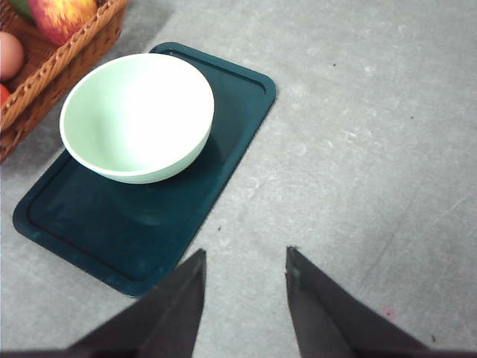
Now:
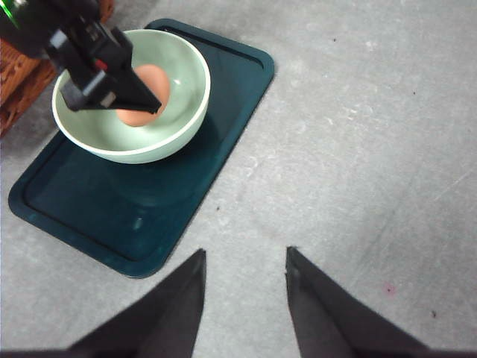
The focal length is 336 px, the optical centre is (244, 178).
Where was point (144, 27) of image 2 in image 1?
[150, 50]
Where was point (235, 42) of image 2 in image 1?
[238, 66]
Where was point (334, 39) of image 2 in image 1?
[334, 64]
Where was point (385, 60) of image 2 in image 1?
[384, 85]
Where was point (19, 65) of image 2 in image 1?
[29, 86]
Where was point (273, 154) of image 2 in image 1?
[274, 175]
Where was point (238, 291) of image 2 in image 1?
[238, 312]
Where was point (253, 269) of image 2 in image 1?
[253, 291]
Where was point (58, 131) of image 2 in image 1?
[64, 150]
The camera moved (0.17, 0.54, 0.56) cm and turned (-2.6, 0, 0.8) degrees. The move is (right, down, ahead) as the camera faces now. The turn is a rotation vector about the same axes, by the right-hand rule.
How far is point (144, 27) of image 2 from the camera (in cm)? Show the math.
Match in image 1: (150, 50)
Lens distortion: small
Without the rotation = (150, 50) rotated by (2.6, 0, -0.8) degrees = (146, 34)
Parallax in y = 34 - 27 = 7 px, too small to triangulate
Estimated depth ≈ 40.5 cm
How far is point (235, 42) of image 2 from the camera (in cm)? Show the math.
Match in image 1: (238, 66)
Lens distortion: small
Without the rotation = (238, 66) rotated by (2.6, 0, -0.8) degrees = (236, 49)
Parallax in y = 49 - 42 = 7 px, too small to triangulate
Estimated depth ≈ 38.0 cm
